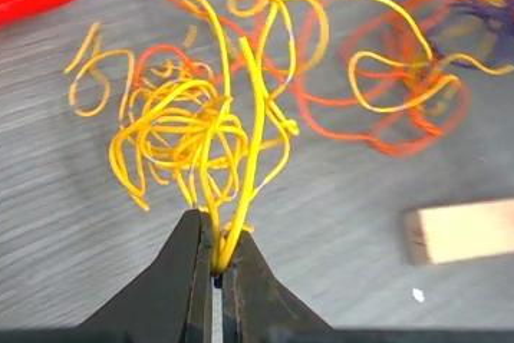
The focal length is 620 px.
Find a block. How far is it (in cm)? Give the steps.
Pixel: (496, 227)
Endpoints: (478, 203), (484, 256)
Size in the image = √((484 - 478)² + (256 - 203)²) = 53 px
Actual size ≈ 2.4 cm
Distance from the camera = focal length · actual size / size in the image = 620 · 2.4 / 53 = 28.1 cm
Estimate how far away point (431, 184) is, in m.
0.302
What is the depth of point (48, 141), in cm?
24.9
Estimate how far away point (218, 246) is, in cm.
12.7
